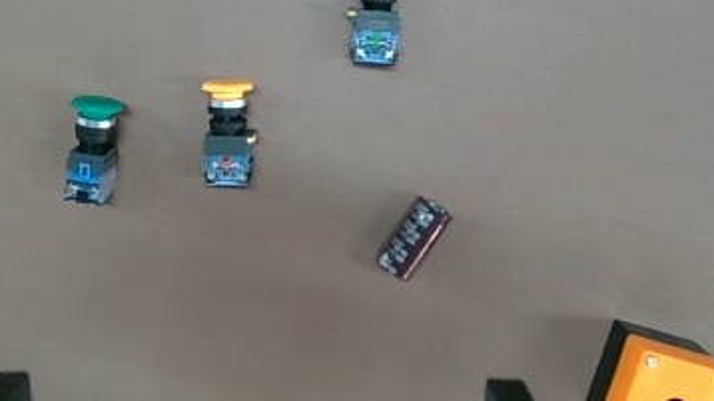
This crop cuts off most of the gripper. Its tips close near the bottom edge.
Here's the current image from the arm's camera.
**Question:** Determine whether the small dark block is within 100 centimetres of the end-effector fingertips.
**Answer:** yes

